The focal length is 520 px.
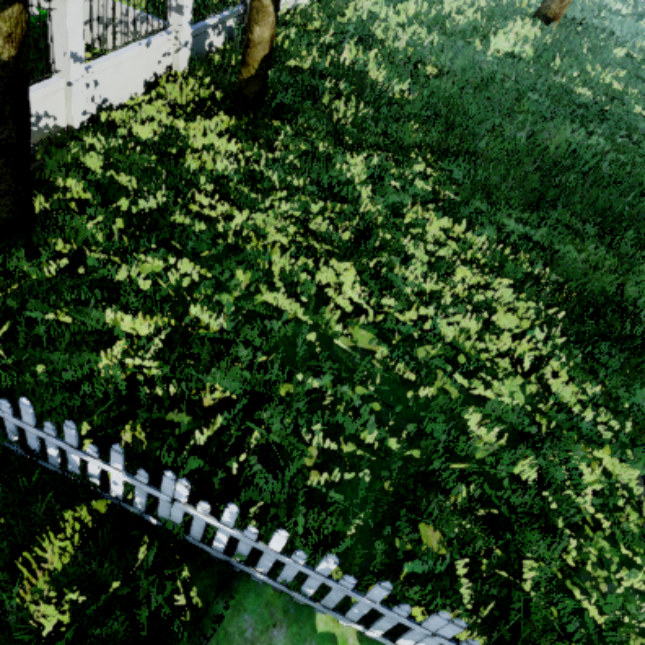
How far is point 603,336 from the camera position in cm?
850

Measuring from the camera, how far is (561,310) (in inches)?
337

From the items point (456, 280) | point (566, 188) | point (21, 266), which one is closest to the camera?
point (21, 266)

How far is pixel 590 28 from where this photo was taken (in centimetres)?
2522

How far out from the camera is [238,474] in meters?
5.65

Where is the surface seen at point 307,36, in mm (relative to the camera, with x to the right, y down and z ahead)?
(-455, -8165, 14299)

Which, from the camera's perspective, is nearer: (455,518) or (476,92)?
(455,518)

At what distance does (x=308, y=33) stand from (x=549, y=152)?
7426mm

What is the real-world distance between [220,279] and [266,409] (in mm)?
1968

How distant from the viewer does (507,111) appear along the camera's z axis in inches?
527

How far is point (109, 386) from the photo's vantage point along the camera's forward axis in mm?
5855

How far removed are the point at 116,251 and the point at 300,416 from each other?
3316 millimetres

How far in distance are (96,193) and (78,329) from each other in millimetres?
2760

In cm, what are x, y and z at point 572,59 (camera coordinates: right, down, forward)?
(925, -980, 1907)

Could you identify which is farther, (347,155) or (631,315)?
(347,155)

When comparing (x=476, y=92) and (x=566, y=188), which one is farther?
(x=476, y=92)

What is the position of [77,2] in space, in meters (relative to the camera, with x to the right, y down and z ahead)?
(-3.60, -4.69, 7.19)

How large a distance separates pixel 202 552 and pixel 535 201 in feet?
31.5

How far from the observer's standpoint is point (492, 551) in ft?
19.1

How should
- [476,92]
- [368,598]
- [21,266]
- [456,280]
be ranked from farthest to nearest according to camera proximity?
[476,92]
[456,280]
[21,266]
[368,598]

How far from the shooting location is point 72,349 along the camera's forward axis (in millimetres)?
5893

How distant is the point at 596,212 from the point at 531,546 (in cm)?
837

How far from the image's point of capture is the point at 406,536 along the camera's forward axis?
5.35 m
